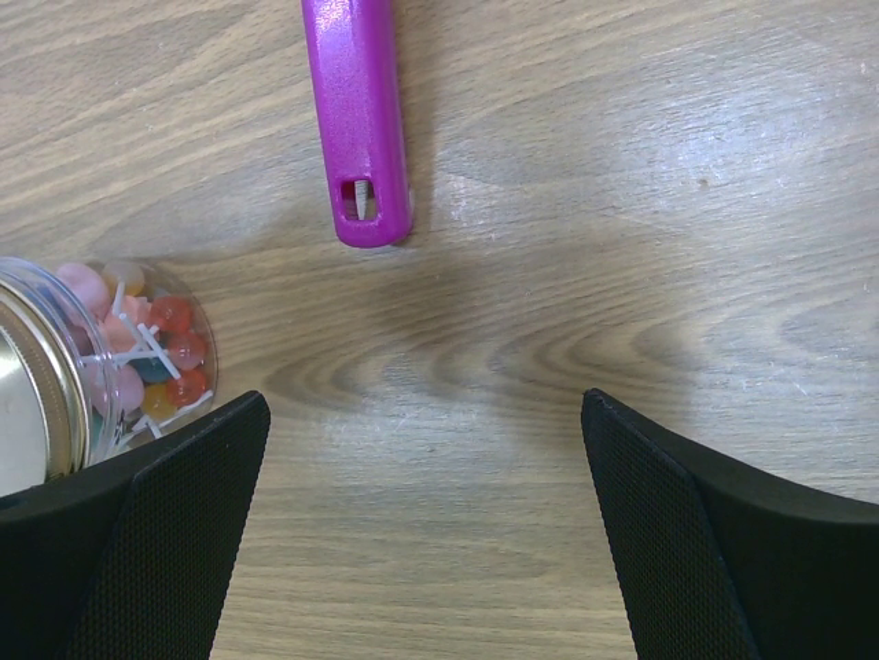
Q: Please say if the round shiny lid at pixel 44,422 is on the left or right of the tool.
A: Left
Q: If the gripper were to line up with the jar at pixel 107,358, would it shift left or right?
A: Left
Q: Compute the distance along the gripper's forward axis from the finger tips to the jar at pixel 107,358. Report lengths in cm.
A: 2.4 cm
